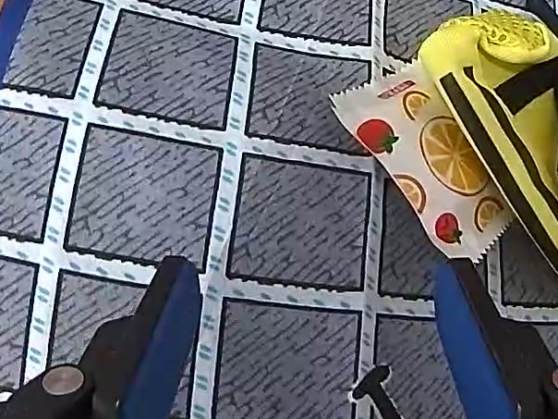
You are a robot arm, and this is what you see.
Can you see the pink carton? no
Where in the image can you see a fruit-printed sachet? (x=418, y=151)
